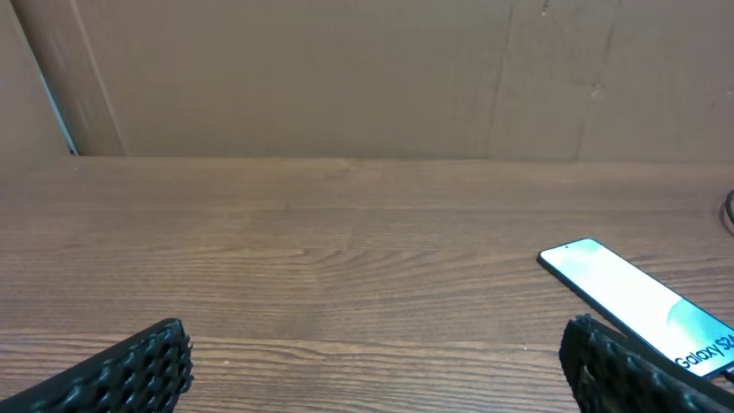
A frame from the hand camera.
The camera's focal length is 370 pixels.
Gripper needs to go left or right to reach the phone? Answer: right
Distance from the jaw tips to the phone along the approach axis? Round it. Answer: approximately 17 centimetres
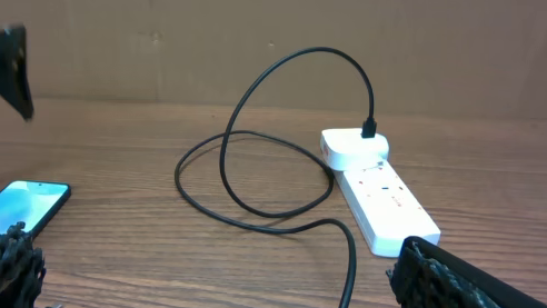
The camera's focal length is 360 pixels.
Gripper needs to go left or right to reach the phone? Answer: left
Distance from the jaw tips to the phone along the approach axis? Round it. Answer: approximately 24 centimetres
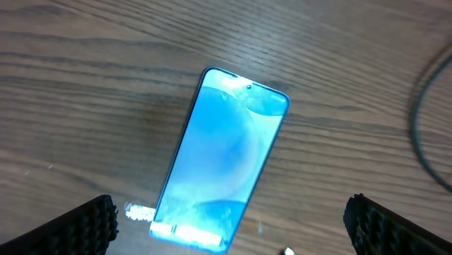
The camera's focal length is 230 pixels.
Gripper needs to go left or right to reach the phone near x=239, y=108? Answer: right
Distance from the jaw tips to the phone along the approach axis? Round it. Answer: approximately 10 centimetres
